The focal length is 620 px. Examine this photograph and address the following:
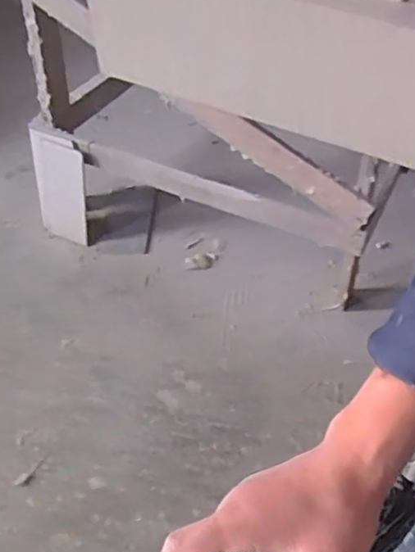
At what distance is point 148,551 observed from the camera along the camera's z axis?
1.26 meters

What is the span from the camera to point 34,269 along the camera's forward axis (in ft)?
6.13

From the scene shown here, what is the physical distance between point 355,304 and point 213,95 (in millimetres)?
832

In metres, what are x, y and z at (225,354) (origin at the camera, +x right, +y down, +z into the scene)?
(0.052, 0.207, 1.619)

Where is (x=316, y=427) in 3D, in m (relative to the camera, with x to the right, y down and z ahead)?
(0.259, 0.358, 1.423)

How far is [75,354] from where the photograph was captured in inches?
64.84

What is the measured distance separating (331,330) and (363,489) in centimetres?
133.1

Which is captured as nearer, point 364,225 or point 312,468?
point 312,468

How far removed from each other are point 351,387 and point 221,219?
748 mm

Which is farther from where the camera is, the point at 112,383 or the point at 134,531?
the point at 112,383

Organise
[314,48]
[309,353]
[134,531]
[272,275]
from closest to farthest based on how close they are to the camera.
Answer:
[314,48]
[134,531]
[309,353]
[272,275]

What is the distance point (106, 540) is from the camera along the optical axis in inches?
50.32

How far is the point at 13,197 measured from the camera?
2.09 m

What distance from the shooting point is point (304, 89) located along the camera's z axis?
111.1 cm

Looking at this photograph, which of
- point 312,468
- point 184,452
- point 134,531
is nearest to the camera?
point 312,468

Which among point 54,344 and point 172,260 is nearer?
point 54,344

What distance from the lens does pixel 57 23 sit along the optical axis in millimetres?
1624

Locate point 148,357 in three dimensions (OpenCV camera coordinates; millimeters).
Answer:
(-147, 213, 1618)

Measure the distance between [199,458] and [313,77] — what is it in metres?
0.86

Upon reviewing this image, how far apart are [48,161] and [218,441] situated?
965 mm

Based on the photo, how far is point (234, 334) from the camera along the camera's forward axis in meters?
1.67

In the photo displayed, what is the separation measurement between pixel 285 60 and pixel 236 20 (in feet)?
0.34

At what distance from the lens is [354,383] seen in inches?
60.95
